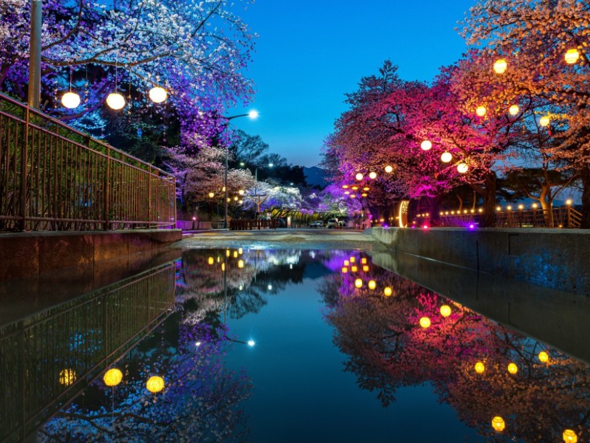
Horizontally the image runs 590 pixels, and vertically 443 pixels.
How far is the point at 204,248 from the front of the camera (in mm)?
15860

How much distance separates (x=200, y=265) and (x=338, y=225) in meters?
68.8

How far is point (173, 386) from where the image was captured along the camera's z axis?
2.61 metres

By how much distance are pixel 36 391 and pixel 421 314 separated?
150 inches

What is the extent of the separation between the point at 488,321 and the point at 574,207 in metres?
24.8

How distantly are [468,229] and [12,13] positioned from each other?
16184 millimetres

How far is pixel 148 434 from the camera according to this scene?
6.67ft

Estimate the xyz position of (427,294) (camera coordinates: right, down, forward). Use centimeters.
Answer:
(194, 108, 610)

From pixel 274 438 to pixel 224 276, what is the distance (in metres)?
6.34

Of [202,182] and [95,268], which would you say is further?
[202,182]

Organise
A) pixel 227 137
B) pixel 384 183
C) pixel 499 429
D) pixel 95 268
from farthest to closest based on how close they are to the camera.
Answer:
pixel 384 183 > pixel 227 137 > pixel 95 268 > pixel 499 429

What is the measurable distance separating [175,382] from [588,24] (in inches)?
472

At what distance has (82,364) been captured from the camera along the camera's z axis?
3.01 metres

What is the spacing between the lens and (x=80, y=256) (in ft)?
27.2

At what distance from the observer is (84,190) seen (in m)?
9.67

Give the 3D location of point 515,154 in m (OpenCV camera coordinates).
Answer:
(11.59, -3.51, 21.85)

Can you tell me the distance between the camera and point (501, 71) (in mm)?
11778

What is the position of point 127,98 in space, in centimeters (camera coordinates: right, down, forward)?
(-872, -642, 2190)

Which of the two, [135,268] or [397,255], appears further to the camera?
[397,255]

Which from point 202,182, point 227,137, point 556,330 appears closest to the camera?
point 556,330

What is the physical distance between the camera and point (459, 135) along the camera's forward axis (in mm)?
20083

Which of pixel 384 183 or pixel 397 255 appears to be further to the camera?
pixel 384 183

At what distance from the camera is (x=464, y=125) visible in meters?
21.4
